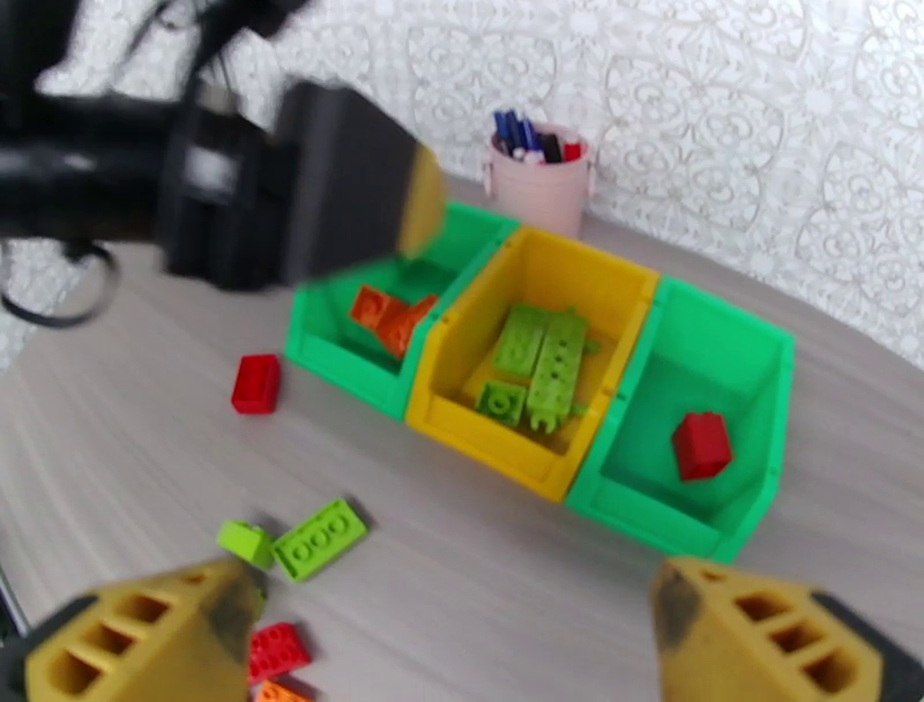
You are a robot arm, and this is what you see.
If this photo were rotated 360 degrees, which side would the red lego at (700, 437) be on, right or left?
right
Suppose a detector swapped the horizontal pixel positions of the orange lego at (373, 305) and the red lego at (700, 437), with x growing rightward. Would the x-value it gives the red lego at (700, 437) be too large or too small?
too small
